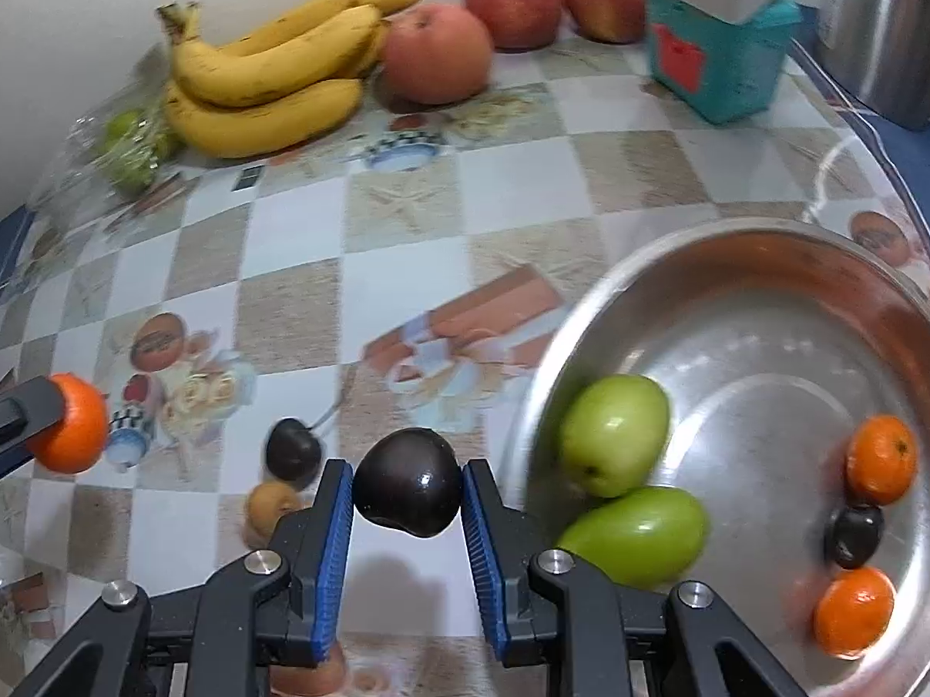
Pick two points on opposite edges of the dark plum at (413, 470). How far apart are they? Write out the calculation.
Physical span ≈ 2.9 cm
Edge pixels: (395, 530), (426, 428)
Span in the image = √((426 − 395)² + (530 − 428)²) = 107 px
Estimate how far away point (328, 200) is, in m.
0.272
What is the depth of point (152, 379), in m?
0.265
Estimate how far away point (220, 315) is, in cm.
26.4
